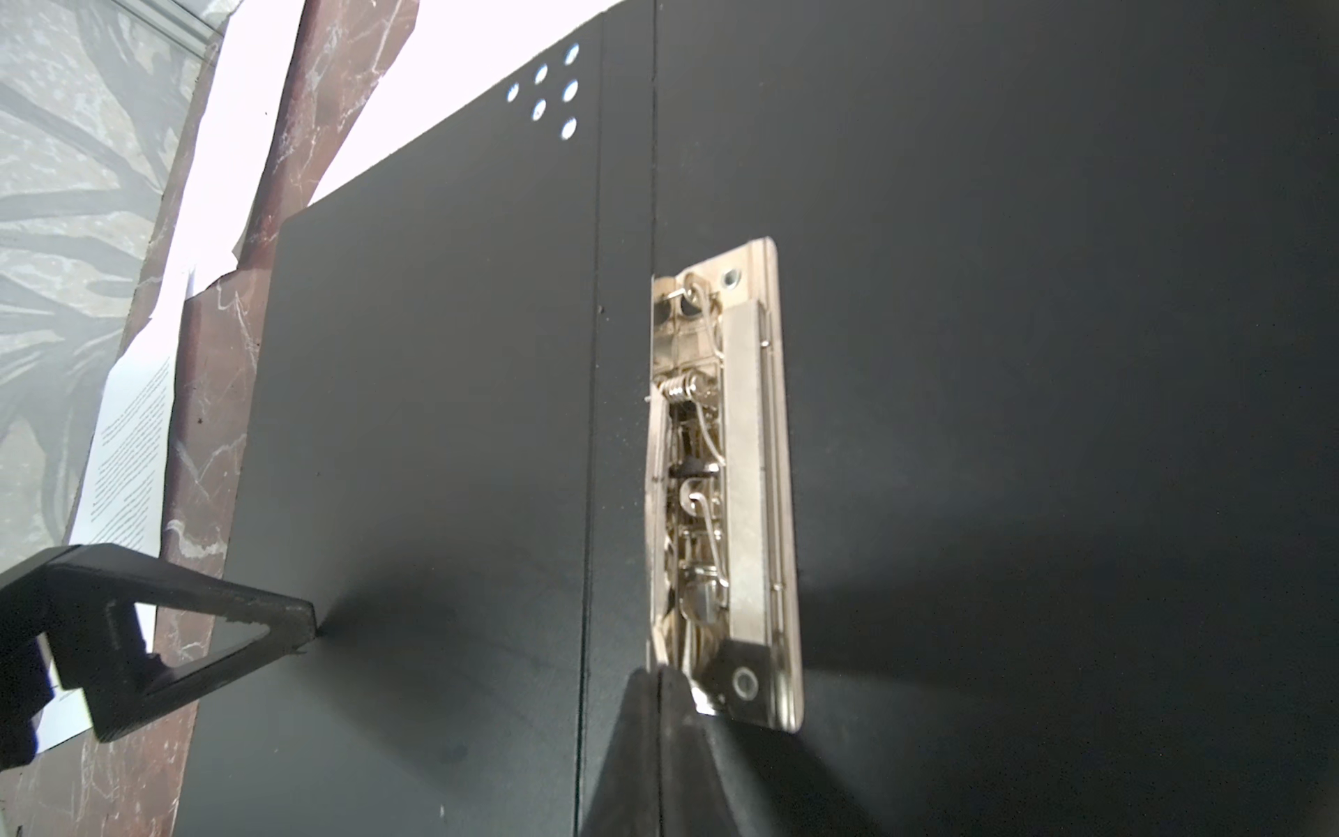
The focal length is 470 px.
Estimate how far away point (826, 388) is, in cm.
10.0
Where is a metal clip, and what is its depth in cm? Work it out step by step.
Location: (718, 451)
Opposite edges: (645, 492), (790, 484)
Apparent size = √((790 - 645)² + (492 - 484)²) = 145 px
Physical size ≈ 3.6 cm
Distance = focal length × physical size / apparent size = 470 × 3.6 / 145 = 11.7 cm
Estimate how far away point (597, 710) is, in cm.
11.5
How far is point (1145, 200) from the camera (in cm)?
8.1
